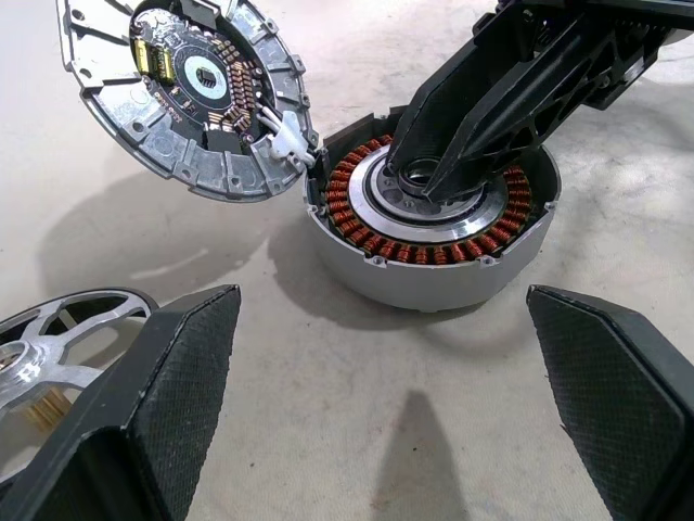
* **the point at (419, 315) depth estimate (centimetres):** 15.2
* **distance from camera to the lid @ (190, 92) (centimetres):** 12.7
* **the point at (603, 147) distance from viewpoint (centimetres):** 20.5
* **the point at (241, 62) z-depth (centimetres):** 14.7
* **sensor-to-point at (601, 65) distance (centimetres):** 13.2
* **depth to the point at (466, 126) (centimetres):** 13.3
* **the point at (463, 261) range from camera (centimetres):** 13.6
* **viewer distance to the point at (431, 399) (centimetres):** 13.4
